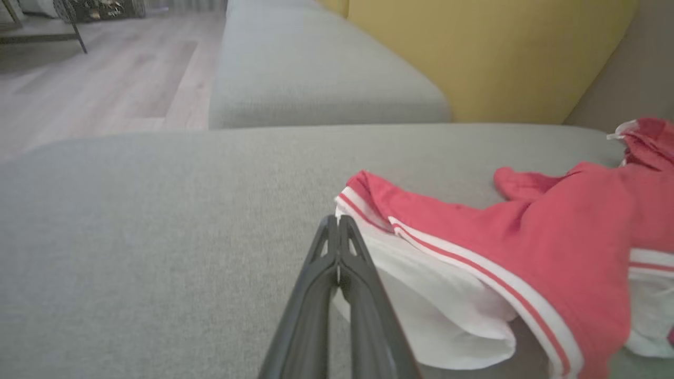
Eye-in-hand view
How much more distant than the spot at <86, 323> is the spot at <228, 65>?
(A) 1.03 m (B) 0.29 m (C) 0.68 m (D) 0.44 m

D

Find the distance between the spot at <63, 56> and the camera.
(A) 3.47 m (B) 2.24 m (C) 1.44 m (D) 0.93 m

C

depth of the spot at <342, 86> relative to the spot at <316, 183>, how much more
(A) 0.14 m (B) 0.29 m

B

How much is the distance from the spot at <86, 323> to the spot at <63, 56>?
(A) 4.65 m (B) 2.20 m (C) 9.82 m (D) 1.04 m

B

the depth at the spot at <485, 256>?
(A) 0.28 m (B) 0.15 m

B

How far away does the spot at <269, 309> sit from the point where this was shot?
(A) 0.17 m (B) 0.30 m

A

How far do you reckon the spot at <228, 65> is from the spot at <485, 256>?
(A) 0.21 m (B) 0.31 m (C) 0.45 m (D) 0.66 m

D

